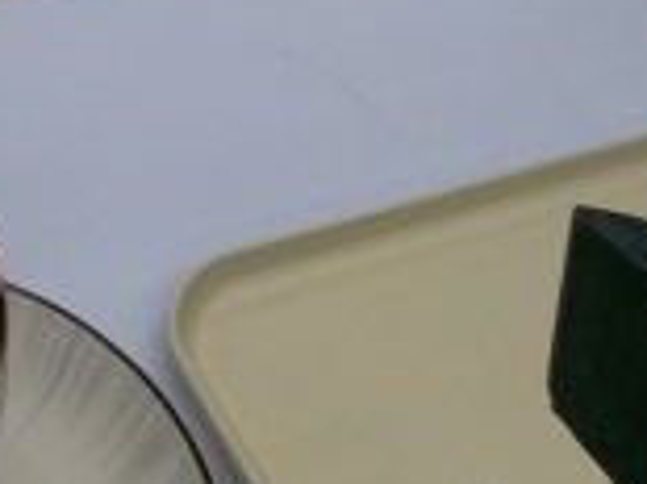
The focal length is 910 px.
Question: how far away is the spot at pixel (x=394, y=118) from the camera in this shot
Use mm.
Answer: The z-distance from the camera to the spot at pixel (x=394, y=118) is 377 mm.

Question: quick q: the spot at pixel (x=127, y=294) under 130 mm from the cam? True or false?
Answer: False

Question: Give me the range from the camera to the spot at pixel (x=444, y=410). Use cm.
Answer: The spot at pixel (x=444, y=410) appears at a camera distance of 26.5 cm.

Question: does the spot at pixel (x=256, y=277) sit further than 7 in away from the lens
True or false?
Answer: True

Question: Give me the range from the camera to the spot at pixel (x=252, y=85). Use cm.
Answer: Seen from the camera, the spot at pixel (x=252, y=85) lies at a depth of 37.8 cm.

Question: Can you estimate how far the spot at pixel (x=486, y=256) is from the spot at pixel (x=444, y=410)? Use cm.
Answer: The segment joining the spot at pixel (x=444, y=410) and the spot at pixel (x=486, y=256) has a length of 7.2 cm.

